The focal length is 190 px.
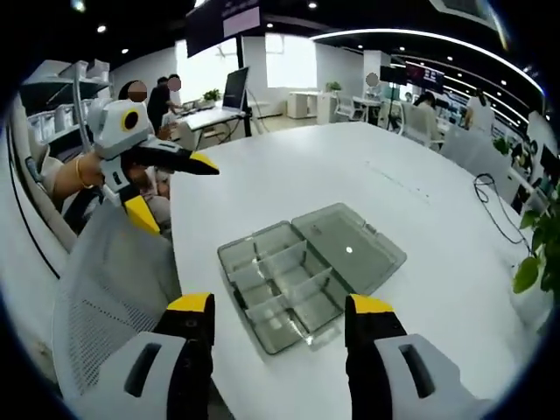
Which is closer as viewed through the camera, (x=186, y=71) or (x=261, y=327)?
(x=261, y=327)

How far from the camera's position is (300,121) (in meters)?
4.077

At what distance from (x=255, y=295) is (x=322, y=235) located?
5.17 inches

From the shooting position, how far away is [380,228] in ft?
1.031

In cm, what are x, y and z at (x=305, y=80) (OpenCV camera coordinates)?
(70.8, -377.1, 419.1)

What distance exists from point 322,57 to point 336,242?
19.597ft

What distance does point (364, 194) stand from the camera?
1.318 feet

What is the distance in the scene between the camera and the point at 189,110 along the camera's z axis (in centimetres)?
229.5

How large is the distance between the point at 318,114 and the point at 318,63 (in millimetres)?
2233

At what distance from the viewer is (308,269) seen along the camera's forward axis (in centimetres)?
25.9

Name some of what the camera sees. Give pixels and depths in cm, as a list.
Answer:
- box [307, 270]: 25.9 cm

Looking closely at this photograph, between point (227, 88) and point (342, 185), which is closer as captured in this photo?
point (342, 185)

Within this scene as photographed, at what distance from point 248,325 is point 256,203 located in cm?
25.4

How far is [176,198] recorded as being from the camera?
1.426 ft

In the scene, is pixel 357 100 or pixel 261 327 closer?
pixel 261 327

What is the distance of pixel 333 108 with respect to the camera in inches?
125.01

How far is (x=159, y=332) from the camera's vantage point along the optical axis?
5.4cm

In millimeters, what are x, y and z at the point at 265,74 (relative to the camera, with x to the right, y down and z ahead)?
(-393, -3617, 3813)
